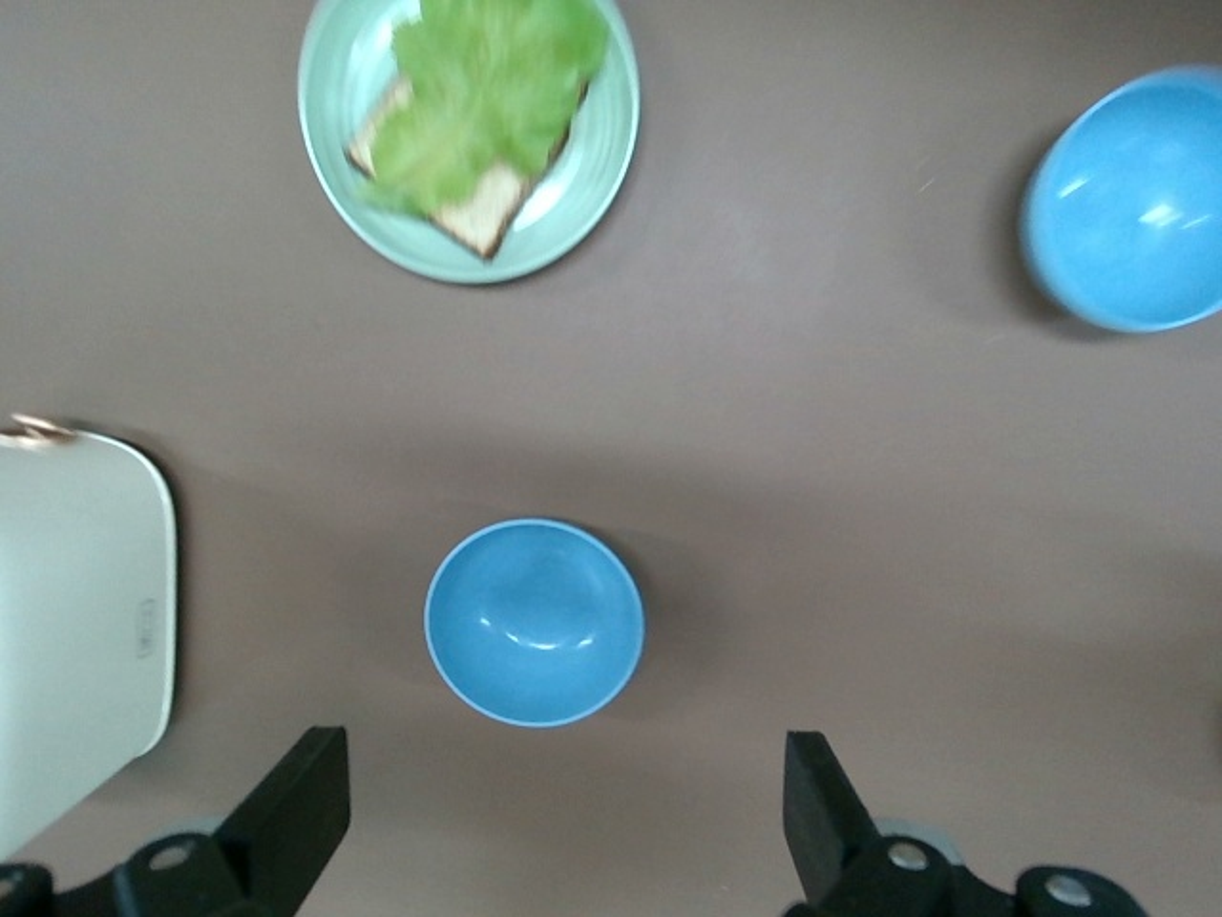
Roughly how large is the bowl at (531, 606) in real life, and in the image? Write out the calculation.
Real size ≈ 13.5 cm
Edges: (424, 622), (642, 622)
Size in the image = 642 − 424 = 218 px
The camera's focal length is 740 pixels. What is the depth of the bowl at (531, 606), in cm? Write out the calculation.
Depth = focal length × real size / size in the image = 740 × 13.5 / 218 = 45.8 cm
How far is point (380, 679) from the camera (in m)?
0.520
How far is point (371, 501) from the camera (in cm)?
49.6
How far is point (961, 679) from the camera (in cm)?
50.4
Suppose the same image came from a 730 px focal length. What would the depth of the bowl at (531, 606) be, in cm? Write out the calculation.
Depth = focal length × real size / size in the image = 730 × 13.5 / 218 = 45.2 cm
